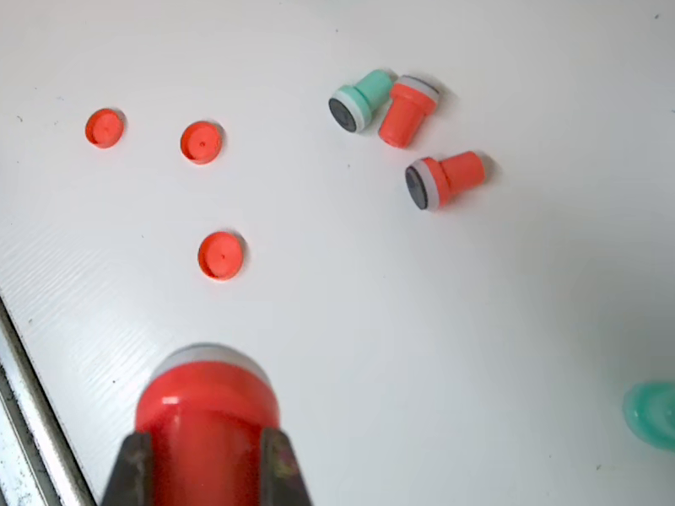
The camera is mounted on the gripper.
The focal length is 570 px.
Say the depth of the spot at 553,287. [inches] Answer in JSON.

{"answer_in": 12.7}

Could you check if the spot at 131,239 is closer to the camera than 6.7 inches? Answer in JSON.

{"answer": false}

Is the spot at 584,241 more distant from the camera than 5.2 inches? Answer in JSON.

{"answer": true}

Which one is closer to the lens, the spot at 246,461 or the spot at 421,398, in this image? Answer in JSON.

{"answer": "spot at 246,461"}

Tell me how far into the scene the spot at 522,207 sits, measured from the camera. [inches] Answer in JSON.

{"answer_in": 13.1}

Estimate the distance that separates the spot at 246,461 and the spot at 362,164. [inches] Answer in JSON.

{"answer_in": 10.4}

